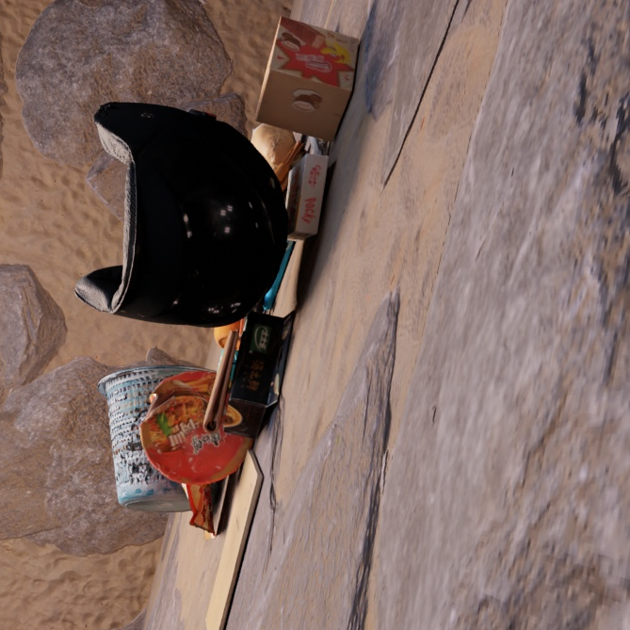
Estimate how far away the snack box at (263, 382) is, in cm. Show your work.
Edges: (270, 315), (245, 436)
Physical size ≈ 13.9 cm
Size in the image = sqrt((270 - 245)^2 + (436 - 315)^2) = 124 px
Focal length ≈ 860 px
Distance from the camera = focal length * physical size / size in the image = 860 * 13.9 / 124 = 96.4 cm
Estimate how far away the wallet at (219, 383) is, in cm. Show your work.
Edges: (236, 323), (209, 431)
Physical size ≈ 12.5 cm
Size in the image = sqrt((236 - 209)^2 + (431 - 323)^2) = 111 px
Distance from the camera = focal length * physical size / size in the image = 860 * 12.5 / 111 = 96.8 cm
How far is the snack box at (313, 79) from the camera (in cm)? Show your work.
Edges: (323, 28), (294, 132)
Physical size ≈ 12.0 cm
Size in the image = sqrt((323 - 294)^2 + (132 - 28)^2) = 108 px
Distance from the camera = focal length * physical size / size in the image = 860 * 12.0 / 108 = 95.6 cm
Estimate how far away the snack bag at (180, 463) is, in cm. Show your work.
Edges: (185, 393), (192, 526)
Physical size ≈ 18.4 cm
Size in the image = sqrt((192 - 185)^2 + (526 - 393)^2) = 133 px
Distance from the camera = focal length * physical size / size in the image = 860 * 18.4 / 133 = 119.0 cm
